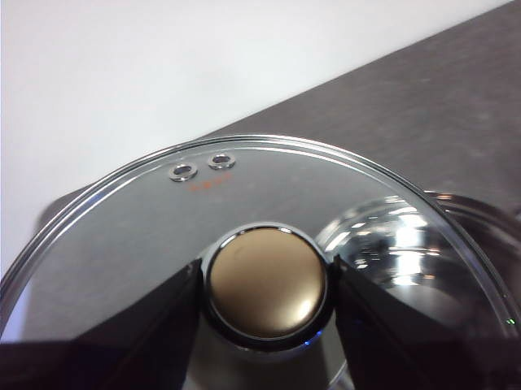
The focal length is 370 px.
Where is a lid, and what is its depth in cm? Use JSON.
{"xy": [241, 215], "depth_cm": 18.6}
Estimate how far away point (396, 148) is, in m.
0.652
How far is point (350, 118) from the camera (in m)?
0.739
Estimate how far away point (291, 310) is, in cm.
10.7
